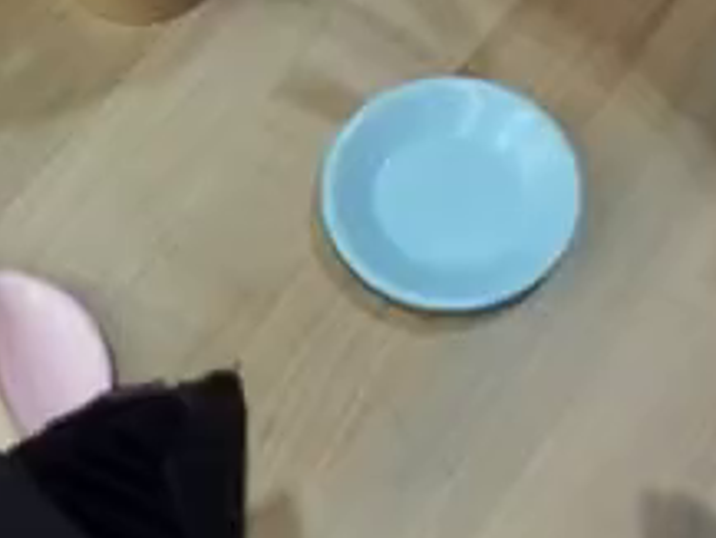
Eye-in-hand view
Guess how far point (x=8, y=394) is from the lens. Tell me briefly.
Answer: About 359 millimeters.
Is point (x=509, y=123) less than 570 millimeters from the camera? Return a boolean.
Answer: True
I want to know how far point (x=555, y=354) is from the camera. Tell me briefly.
Answer: Roughly 369 millimeters from the viewpoint.
Please give distance of point (x=31, y=150) from point (x=555, y=354). Tell me briefly.
Answer: Somewhere around 183 millimeters.
Report the depth value at point (x=31, y=150). Tell me briefly.
Answer: Looks like 396 millimeters.
What is the true 3D distance from point (x=509, y=123) to point (x=542, y=100)? Tell me briefly.
Answer: Looks like 20 millimeters.
